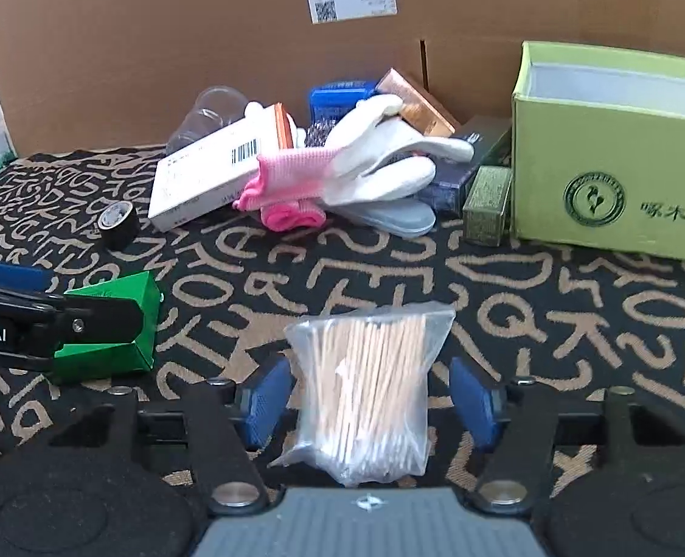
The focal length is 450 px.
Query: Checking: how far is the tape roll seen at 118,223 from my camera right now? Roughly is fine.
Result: 30 centimetres.
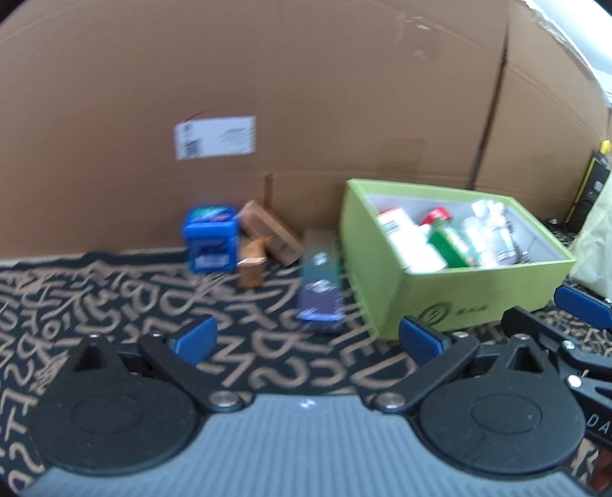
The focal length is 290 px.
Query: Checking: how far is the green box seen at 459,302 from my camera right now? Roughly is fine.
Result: 23 centimetres.
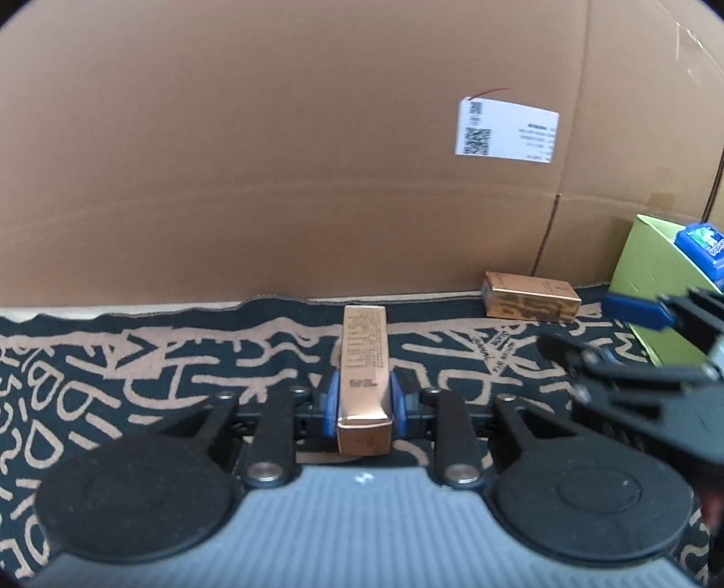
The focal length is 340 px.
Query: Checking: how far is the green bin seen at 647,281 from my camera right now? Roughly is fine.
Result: 22 centimetres.
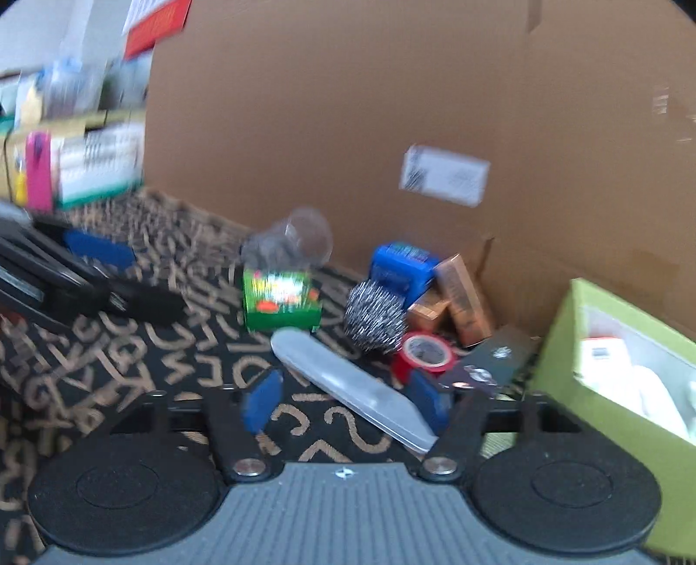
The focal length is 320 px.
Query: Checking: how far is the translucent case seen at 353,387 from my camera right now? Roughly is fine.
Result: 21 centimetres.
